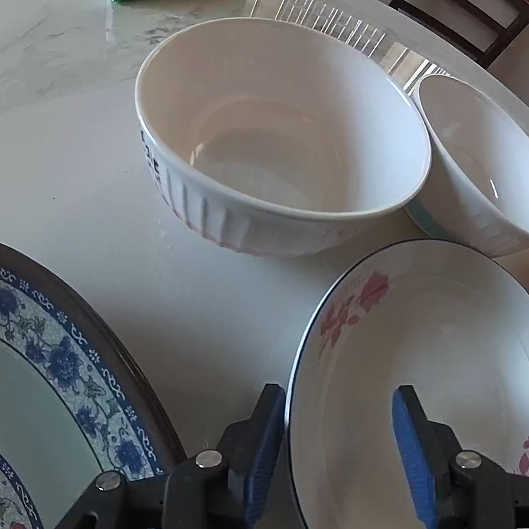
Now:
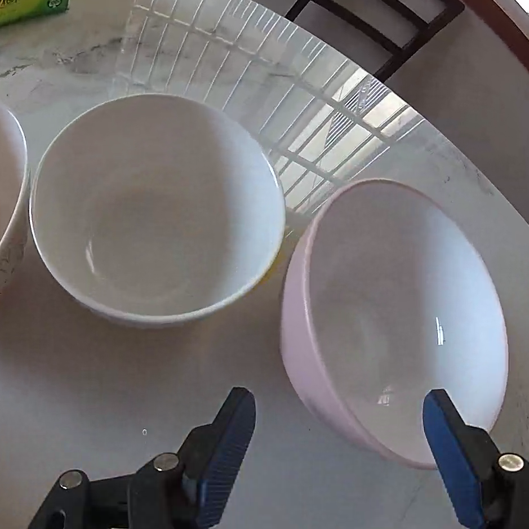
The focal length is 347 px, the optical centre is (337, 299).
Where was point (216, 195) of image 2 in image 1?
[484, 160]
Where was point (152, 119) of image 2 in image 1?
[447, 92]
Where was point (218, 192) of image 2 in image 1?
[485, 158]
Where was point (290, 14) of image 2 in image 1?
hidden
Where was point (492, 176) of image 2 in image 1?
out of view
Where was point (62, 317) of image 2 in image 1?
[383, 241]
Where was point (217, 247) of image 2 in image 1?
[488, 199]
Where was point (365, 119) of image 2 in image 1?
hidden
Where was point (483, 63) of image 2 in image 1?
out of view
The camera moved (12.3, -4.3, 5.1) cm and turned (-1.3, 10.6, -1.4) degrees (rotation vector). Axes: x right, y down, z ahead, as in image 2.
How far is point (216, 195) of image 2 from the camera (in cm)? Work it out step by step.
Match in image 1: (484, 160)
Lens distortion: too large to triangulate
Depth: about 16.4 cm
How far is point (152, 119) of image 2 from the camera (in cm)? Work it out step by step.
Match in image 1: (447, 92)
Lens distortion: too large to triangulate
Depth: about 13.0 cm
